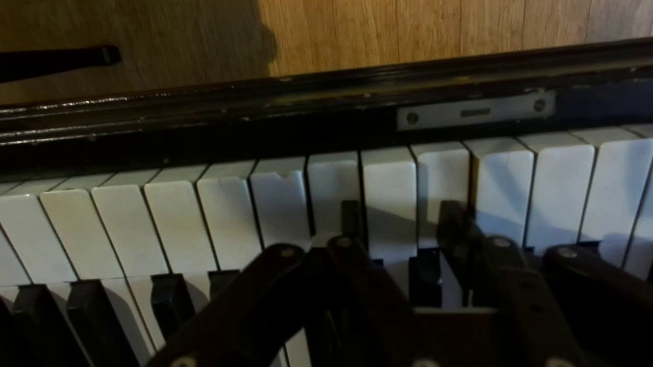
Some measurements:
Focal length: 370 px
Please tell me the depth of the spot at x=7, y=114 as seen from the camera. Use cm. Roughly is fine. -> 22 centimetres
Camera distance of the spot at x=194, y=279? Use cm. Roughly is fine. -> 18 centimetres
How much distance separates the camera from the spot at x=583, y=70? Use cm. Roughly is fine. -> 17 centimetres
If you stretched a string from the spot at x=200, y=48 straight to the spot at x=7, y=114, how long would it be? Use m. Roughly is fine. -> 0.72 metres
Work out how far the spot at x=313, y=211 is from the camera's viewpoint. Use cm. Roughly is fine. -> 17 centimetres
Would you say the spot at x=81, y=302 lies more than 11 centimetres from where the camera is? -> yes
